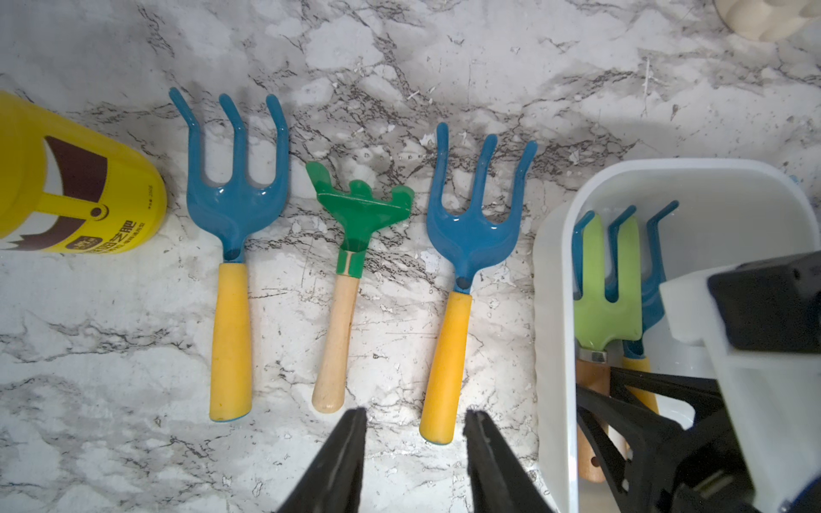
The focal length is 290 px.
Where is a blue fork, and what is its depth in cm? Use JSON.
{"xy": [474, 243], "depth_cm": 21.7}
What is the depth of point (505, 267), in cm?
23.2
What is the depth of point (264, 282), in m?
0.22
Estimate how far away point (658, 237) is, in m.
0.23
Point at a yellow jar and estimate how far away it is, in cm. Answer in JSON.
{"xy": [84, 200], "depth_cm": 15.4}
